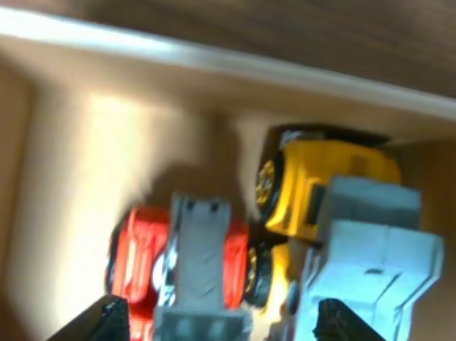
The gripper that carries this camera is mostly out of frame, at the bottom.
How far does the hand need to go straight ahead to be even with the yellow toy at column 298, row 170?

Approximately 96 millimeters.

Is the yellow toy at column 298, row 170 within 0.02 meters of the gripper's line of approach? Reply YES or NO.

NO

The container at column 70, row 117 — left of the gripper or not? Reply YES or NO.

YES

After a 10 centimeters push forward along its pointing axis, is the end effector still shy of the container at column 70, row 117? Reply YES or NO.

YES

